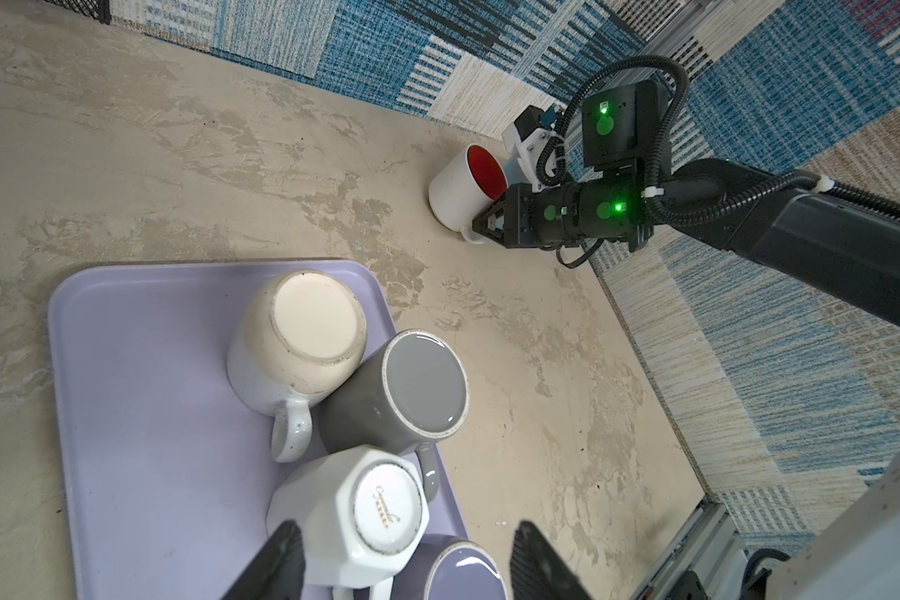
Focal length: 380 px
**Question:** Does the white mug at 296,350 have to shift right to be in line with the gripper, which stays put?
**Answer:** Yes

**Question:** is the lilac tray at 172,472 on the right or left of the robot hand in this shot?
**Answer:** Left

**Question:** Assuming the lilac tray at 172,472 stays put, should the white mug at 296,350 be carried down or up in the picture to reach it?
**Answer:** Down

